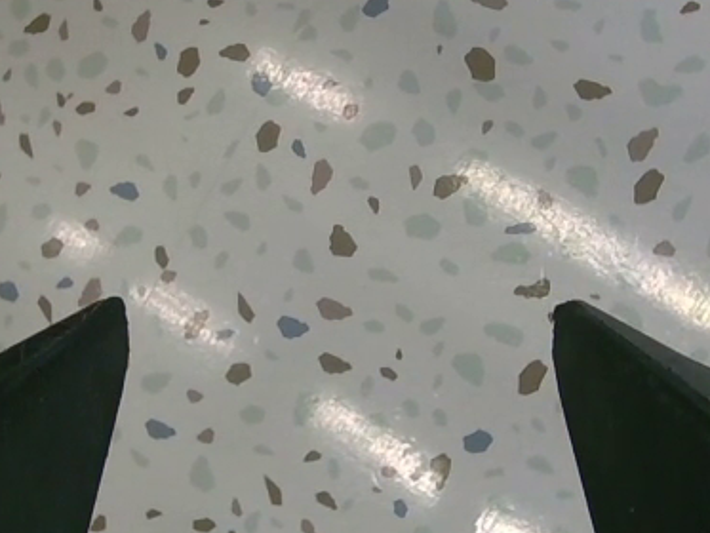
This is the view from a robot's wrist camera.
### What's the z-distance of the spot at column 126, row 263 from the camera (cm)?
Around 45.8 centimeters

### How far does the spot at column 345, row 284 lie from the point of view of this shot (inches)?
Around 17.0 inches

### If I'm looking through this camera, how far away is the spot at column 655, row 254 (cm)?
Around 39.8 centimeters

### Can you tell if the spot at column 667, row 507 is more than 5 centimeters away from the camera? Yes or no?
Yes

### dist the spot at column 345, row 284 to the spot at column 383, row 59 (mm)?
Around 132 millimeters

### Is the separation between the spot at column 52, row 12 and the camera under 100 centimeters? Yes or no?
Yes

